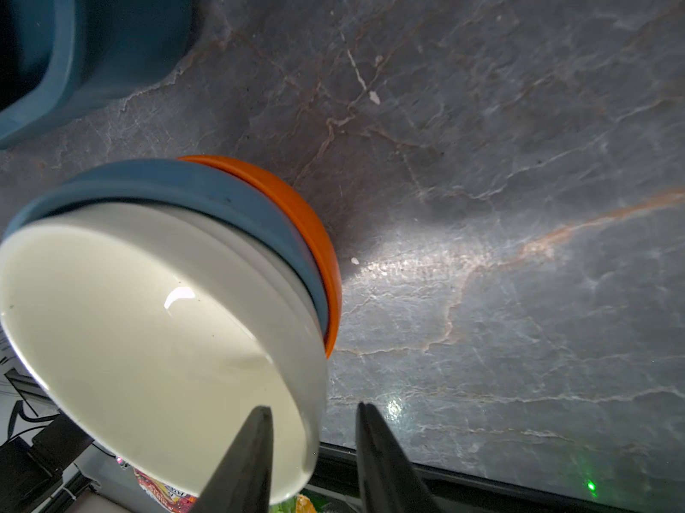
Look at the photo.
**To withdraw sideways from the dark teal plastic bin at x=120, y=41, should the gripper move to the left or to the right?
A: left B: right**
B

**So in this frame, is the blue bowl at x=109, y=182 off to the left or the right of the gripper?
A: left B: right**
A

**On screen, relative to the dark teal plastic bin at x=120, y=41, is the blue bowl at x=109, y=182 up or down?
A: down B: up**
A

